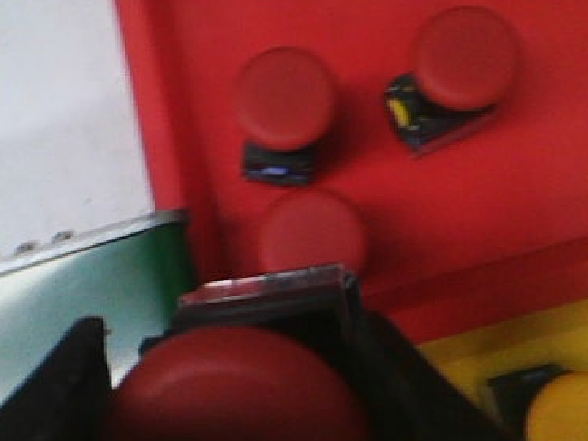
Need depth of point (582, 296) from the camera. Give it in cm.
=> 30.8 cm
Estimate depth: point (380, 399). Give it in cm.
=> 10.0 cm
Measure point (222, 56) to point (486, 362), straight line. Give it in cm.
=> 17.5 cm
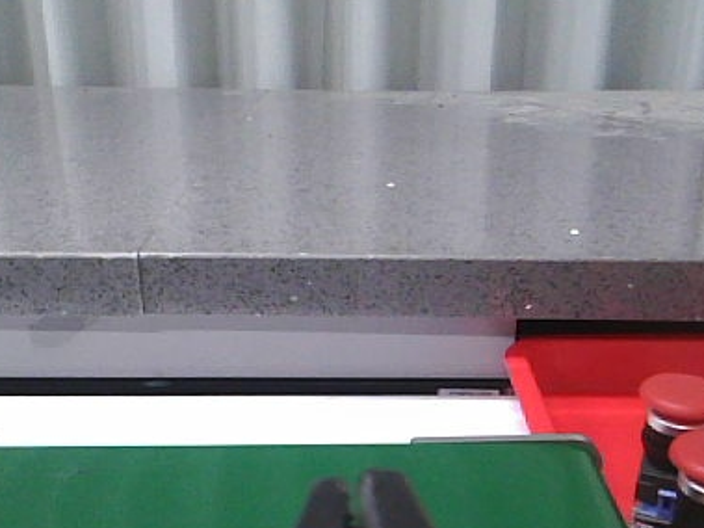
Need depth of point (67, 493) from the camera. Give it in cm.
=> 34.6 cm
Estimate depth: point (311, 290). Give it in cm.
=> 52.8 cm
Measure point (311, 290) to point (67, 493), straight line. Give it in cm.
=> 21.3 cm
